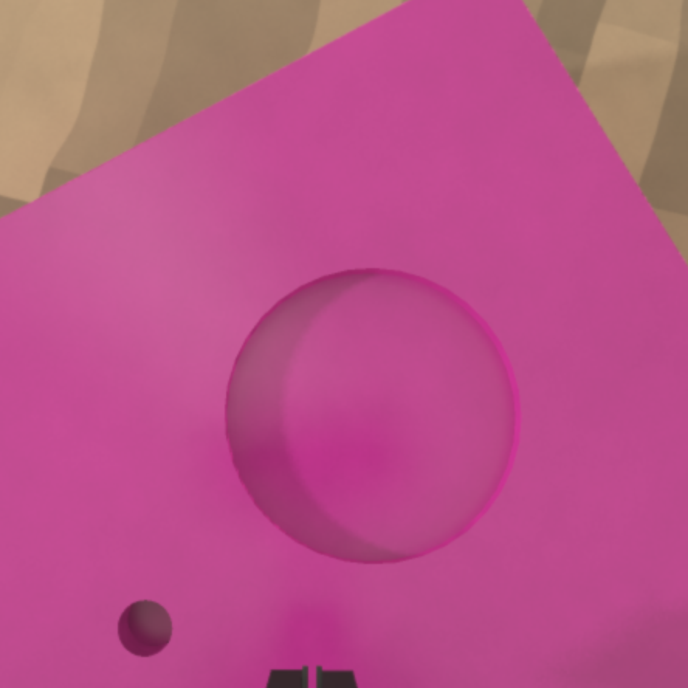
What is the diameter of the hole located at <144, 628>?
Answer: 1 centimetre
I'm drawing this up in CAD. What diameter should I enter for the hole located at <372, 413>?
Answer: 5 centimetres
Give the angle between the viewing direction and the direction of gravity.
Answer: 8 deg
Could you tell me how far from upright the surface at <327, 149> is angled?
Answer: 90 deg
